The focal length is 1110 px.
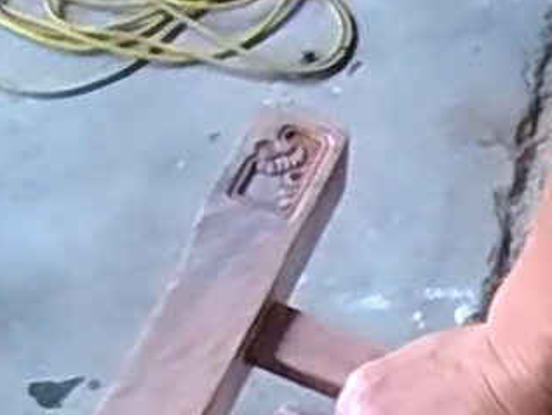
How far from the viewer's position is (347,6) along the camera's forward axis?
1362mm

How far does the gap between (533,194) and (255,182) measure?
2.486 ft

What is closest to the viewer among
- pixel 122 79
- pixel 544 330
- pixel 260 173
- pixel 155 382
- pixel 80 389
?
pixel 544 330

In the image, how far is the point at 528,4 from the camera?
135.3cm

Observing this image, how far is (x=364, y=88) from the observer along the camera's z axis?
1293 millimetres

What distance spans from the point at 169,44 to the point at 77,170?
204 mm

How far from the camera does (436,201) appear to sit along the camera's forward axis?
47.31 inches

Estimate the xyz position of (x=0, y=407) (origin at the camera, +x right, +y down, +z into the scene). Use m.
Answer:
(-0.268, 0.195, 1.094)

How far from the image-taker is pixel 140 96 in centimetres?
131.3

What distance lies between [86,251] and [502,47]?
0.543 meters

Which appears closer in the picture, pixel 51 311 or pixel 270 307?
pixel 270 307

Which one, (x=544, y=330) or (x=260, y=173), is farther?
(x=260, y=173)

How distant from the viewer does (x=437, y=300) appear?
3.772ft

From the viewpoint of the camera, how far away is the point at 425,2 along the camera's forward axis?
1362 mm

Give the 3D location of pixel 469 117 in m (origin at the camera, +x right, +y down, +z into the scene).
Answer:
(0.222, -0.103, 1.267)

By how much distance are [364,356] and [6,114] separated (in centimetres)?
89.0

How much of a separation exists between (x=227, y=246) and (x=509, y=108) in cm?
82.2

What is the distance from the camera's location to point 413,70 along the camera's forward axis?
4.273 ft

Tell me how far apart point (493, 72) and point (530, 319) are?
0.918m

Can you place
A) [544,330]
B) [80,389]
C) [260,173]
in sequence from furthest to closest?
[80,389]
[260,173]
[544,330]

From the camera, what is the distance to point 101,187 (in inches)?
49.22

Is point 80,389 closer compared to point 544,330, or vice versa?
point 544,330

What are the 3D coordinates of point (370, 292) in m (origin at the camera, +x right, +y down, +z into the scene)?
(0.098, 0.088, 1.149)
